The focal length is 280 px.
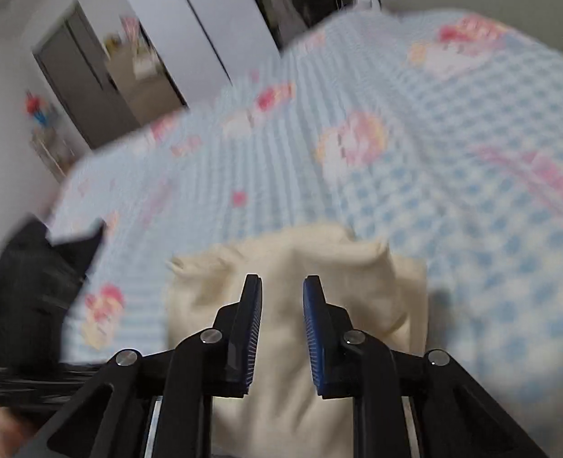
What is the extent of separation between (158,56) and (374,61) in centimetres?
180.2

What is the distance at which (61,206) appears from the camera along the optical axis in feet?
3.72

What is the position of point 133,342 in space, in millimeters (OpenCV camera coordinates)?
(-222, 175, 354)

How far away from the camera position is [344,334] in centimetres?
7.8

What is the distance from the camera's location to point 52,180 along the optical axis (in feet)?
6.61

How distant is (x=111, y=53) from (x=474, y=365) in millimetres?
2607

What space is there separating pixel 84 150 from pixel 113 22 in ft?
4.87

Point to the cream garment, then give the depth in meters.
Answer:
(372, 297), 0.156 meters

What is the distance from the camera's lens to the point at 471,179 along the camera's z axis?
0.738 ft

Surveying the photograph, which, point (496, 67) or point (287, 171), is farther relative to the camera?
point (287, 171)

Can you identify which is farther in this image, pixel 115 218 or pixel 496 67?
pixel 115 218

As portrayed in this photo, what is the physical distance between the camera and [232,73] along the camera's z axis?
5.596 feet

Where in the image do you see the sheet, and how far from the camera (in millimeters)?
(485, 188), 210 millimeters

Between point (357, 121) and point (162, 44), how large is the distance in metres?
1.86

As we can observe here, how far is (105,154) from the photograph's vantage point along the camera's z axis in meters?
1.24

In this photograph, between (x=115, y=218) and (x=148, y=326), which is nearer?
(x=148, y=326)

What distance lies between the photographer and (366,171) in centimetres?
34.0

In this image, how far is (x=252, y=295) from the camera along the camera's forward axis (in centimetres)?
10.1

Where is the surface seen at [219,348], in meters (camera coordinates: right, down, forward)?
(-0.018, 0.034, 0.073)
